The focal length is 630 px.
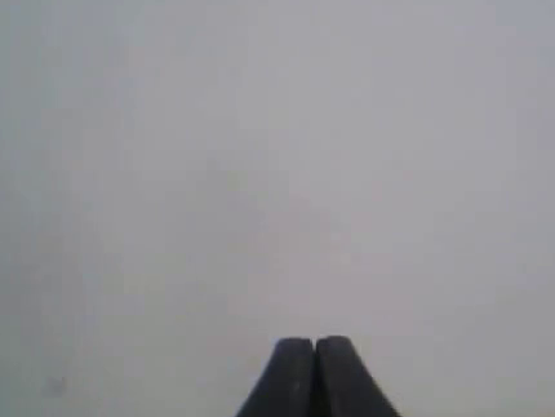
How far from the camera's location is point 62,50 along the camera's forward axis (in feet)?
1.95

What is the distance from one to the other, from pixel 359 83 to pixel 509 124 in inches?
5.27

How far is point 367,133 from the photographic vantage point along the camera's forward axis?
0.56 meters

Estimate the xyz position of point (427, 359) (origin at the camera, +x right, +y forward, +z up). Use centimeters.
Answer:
(15.0, 62.8, -15.0)

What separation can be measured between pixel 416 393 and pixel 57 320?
38.3 centimetres

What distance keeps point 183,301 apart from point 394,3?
1.154 feet

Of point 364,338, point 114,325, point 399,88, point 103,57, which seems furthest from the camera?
point 114,325

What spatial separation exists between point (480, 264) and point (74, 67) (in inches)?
16.39

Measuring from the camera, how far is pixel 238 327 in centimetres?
65.3

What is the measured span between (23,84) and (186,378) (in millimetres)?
337

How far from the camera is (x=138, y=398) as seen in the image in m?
0.71

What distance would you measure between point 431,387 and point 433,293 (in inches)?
4.20

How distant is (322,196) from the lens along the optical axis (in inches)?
23.31

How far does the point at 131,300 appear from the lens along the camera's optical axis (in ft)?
2.18

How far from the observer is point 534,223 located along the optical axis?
0.56m

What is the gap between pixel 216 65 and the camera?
0.57m

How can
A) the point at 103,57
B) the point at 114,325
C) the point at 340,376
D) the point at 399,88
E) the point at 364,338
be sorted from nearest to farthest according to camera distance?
the point at 340,376 → the point at 399,88 → the point at 103,57 → the point at 364,338 → the point at 114,325

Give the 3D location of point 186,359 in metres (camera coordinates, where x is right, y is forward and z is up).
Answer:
(-0.096, 0.678, -0.159)

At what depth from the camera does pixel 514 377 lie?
0.62 metres

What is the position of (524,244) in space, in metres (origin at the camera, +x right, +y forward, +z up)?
(0.225, 0.571, -0.033)

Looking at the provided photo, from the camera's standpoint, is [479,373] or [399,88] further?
[479,373]

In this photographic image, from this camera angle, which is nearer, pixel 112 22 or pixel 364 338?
pixel 112 22
